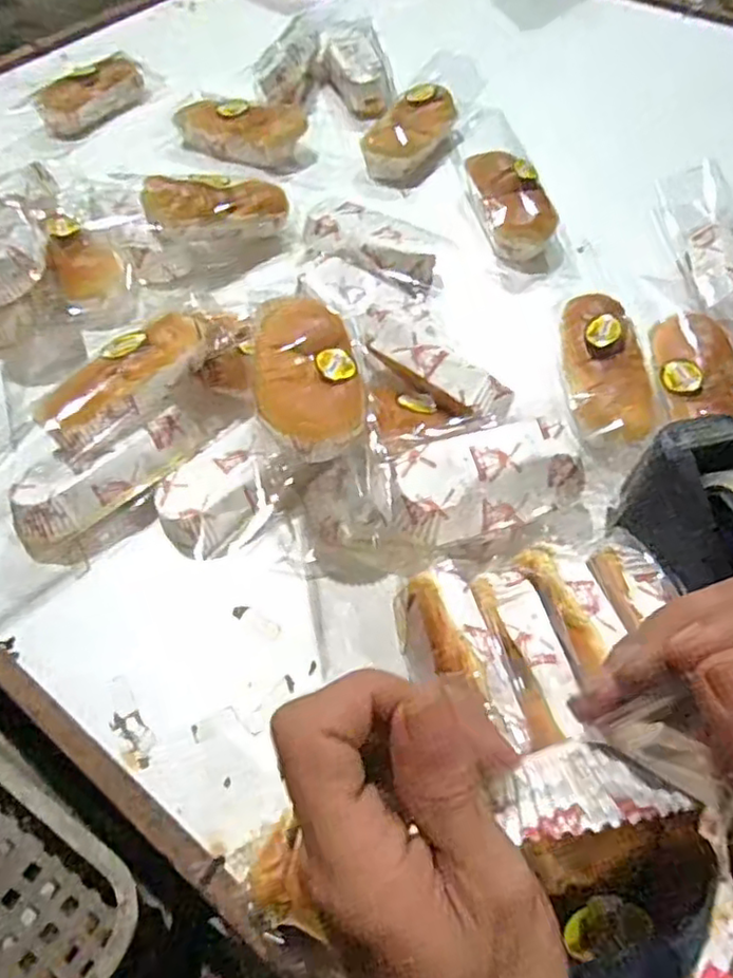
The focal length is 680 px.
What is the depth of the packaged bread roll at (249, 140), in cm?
79.4
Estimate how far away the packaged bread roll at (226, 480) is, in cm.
52.2
